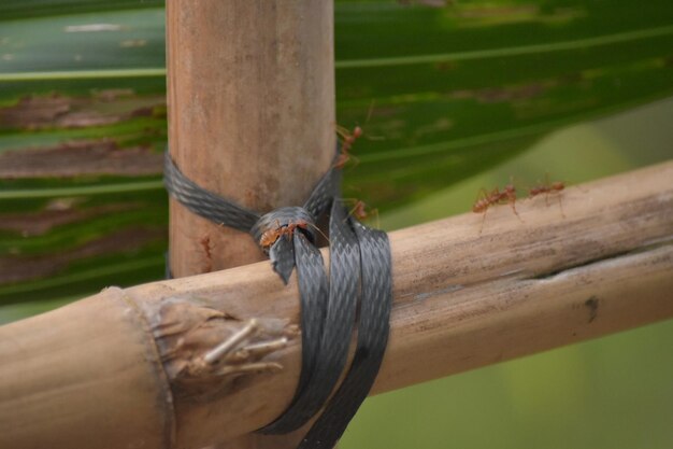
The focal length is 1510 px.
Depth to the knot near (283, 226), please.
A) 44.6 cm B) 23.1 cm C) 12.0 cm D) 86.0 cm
B)

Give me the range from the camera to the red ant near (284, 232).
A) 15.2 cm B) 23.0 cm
B)

